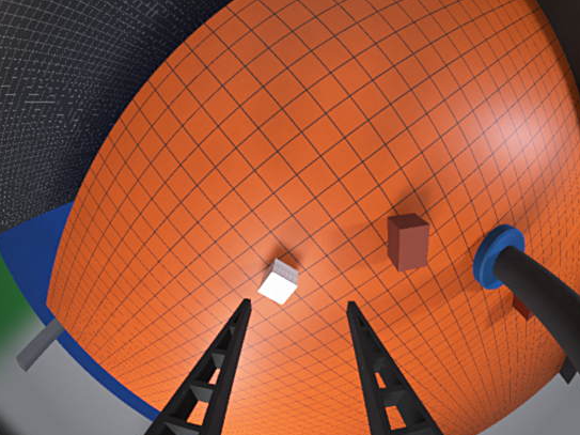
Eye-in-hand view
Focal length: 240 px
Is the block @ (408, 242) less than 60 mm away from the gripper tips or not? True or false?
false
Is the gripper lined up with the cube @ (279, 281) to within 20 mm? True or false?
false
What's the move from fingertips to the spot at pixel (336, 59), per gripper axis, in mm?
33 mm to the right, 183 mm up and 92 mm forward.
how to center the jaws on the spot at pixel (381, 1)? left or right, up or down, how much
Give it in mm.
Slide 81 mm to the right and 258 mm up.
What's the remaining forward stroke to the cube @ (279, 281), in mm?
It's 68 mm.
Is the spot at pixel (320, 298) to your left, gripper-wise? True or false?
false
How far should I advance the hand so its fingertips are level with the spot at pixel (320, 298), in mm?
Approx. 96 mm.
